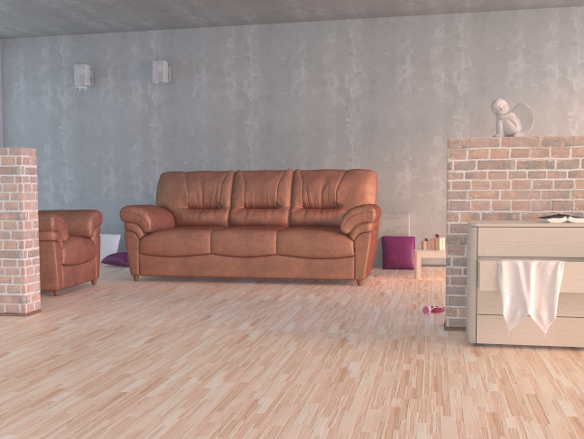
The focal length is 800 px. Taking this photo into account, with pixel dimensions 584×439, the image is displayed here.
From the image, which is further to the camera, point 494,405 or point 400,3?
point 400,3

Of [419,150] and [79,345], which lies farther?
[419,150]

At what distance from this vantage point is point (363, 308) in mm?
5287

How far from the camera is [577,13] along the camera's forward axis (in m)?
7.78

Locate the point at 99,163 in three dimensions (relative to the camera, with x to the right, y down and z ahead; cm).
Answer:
(-210, -62, 867)

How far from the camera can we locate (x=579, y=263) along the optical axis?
371 cm

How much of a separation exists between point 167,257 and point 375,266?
7.46ft

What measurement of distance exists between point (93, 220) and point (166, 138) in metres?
2.26

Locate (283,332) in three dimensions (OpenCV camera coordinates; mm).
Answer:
(-45, 623, 4386)

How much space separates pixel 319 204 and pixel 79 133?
3.06 metres

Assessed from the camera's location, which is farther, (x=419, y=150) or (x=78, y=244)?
(x=419, y=150)

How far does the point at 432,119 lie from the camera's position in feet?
26.4

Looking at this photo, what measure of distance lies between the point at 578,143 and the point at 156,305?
9.26 ft

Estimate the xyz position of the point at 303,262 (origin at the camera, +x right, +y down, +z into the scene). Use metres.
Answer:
(0.09, 0.35, 6.55)

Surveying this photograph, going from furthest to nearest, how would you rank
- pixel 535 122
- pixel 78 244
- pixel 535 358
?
pixel 535 122
pixel 78 244
pixel 535 358

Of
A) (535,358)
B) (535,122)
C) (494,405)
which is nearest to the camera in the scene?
(494,405)

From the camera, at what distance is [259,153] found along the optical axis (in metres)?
8.36

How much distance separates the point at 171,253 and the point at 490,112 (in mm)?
3445

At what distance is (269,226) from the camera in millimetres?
7075

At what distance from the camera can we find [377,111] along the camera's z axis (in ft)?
26.7

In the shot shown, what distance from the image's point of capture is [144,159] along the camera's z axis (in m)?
8.57

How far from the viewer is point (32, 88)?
8.77 m

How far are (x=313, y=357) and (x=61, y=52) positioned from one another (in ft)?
20.0
